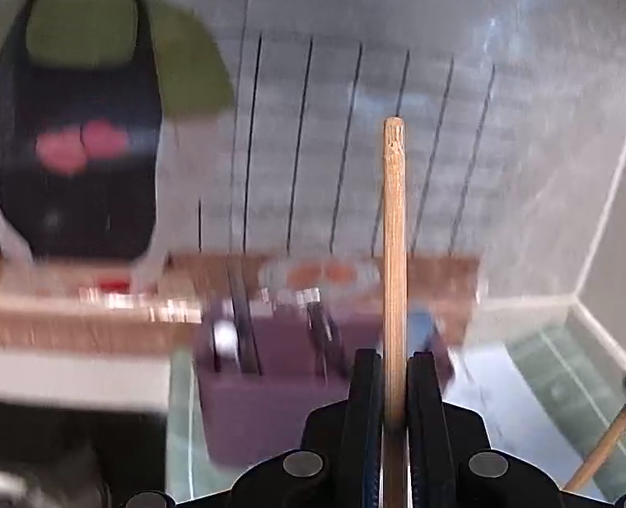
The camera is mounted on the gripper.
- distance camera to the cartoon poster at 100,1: 33.4 cm
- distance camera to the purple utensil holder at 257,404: 35.0 cm
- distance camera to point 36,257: 43.4 cm
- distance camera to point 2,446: 35.7 cm
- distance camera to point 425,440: 8.8 cm
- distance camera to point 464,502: 7.5 cm
